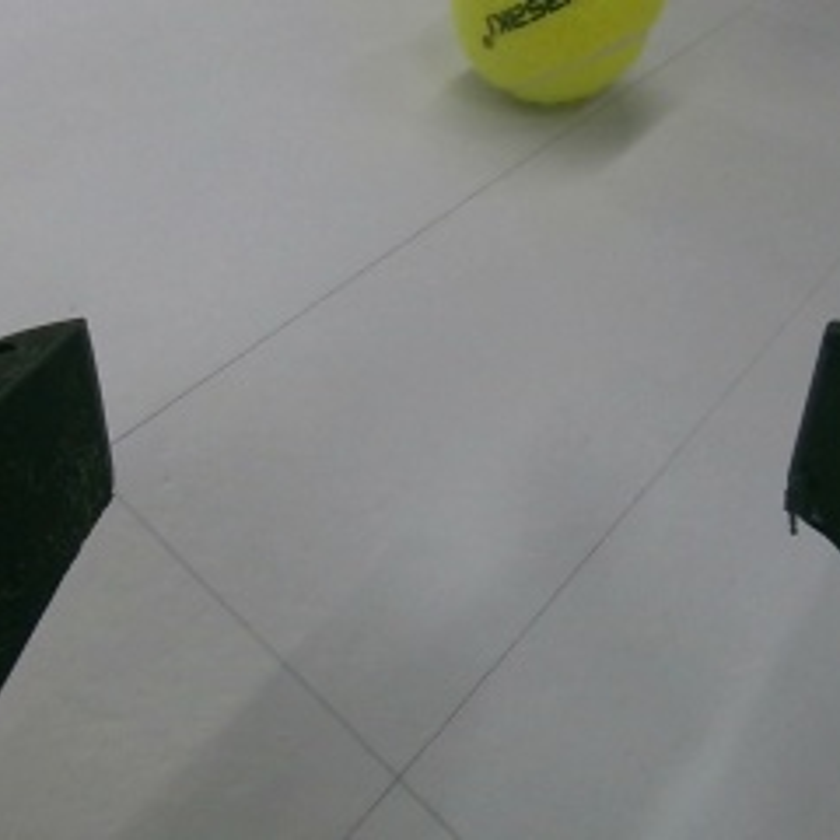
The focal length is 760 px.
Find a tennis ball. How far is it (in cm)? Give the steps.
Pixel: (547, 47)
Opposite edges: (467, 52), (638, 52)
Apparent span = 638 − 467 = 171 px
True span ≈ 5.2 cm
Distance from the camera = focal length × true span ÷ apparent span = 760 × 5.2 ÷ 171 = 23.1 cm
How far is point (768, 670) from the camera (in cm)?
13.4
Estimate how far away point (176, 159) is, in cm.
23.3
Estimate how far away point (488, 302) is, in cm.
19.4
